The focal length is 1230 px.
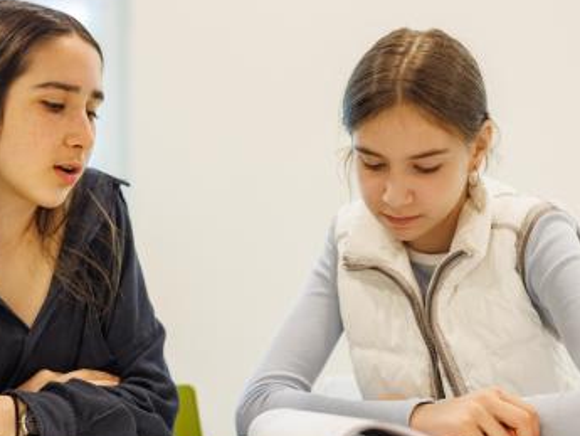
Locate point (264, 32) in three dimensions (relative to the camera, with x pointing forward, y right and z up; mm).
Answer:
(3198, -66, 479)

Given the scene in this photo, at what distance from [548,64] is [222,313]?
1062 mm

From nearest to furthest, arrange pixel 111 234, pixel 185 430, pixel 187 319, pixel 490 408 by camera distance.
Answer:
pixel 490 408, pixel 111 234, pixel 185 430, pixel 187 319

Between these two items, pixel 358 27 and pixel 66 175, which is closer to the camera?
pixel 66 175

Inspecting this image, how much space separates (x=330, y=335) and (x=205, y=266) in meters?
1.34

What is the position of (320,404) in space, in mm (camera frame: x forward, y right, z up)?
(1608, 40, -244)

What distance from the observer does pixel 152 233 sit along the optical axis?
316cm

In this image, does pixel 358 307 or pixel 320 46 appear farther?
pixel 320 46

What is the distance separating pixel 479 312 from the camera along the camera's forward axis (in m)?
1.74

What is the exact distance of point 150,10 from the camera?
318 centimetres

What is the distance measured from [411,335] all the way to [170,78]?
1.58 metres

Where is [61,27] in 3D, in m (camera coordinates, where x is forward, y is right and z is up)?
(1.69, -0.32, 0.26)

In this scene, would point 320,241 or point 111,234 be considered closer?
point 111,234

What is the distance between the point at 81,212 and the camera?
5.72 ft

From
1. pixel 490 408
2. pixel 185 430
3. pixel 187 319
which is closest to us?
pixel 490 408

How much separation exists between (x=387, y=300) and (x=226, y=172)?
1441 mm

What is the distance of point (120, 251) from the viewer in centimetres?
171

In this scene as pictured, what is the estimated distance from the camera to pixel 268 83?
3.19 metres

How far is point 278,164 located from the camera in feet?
10.4

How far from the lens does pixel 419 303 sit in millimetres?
1760

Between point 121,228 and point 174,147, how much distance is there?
1433 millimetres

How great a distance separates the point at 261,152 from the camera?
3.18 m

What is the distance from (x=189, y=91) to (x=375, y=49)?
145 centimetres
